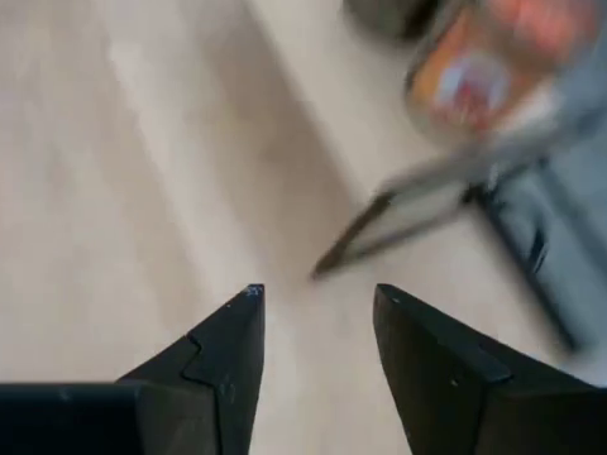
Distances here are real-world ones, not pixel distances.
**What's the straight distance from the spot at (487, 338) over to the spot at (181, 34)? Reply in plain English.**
From the spot at (487, 338) to the spot at (181, 34) it is 48.2 centimetres.

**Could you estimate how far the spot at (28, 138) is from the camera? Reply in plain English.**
The range from the camera to the spot at (28, 138) is 37.1 centimetres.

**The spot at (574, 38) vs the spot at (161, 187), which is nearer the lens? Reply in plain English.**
Out of the spot at (574, 38) and the spot at (161, 187), closest to the camera is the spot at (574, 38).

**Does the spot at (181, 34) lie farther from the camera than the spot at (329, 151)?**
Yes.

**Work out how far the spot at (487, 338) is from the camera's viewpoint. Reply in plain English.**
The spot at (487, 338) lies at roughly 7.5 centimetres from the camera.

